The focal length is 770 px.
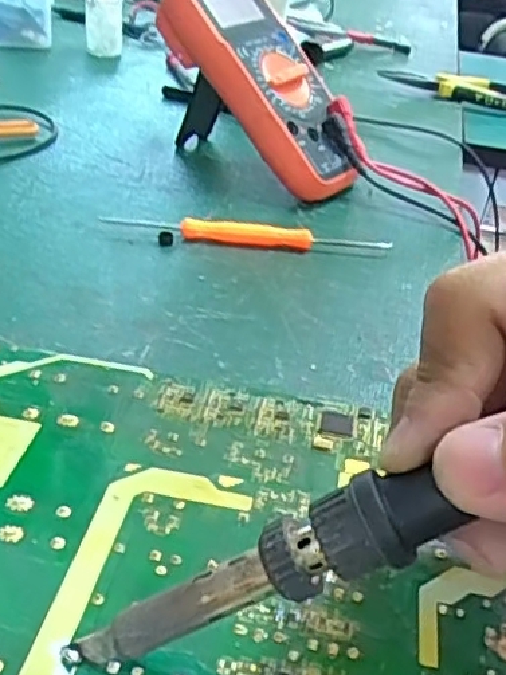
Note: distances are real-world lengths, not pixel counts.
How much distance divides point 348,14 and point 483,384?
1046 millimetres

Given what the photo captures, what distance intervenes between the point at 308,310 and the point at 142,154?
0.23 meters

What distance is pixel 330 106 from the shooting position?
1.783 feet

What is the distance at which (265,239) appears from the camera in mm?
470

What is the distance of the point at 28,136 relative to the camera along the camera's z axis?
571 millimetres

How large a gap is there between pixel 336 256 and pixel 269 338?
104 mm

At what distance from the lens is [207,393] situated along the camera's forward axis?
11.43 inches

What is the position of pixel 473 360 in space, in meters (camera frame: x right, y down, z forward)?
(0.047, 0.005, 0.164)

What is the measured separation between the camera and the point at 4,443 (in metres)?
0.26

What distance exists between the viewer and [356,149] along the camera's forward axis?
535 millimetres

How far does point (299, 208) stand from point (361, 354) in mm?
169

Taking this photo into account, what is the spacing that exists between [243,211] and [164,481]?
0.965 ft

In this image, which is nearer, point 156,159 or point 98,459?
point 98,459

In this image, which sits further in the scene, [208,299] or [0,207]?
[0,207]

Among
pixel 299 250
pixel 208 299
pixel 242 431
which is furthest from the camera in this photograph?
pixel 299 250

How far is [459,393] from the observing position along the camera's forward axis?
0.16m

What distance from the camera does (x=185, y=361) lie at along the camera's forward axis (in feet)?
1.21

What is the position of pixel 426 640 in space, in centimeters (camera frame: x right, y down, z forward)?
(4.8, 8.3, 20.7)

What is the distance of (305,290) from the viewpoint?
43.1 centimetres

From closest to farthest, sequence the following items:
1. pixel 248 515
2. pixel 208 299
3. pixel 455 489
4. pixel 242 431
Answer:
pixel 455 489
pixel 248 515
pixel 242 431
pixel 208 299

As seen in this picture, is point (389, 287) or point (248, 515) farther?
point (389, 287)

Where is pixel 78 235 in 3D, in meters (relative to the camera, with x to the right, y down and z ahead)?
(-0.104, -0.060, 0.462)

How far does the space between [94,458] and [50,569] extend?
0.160 ft
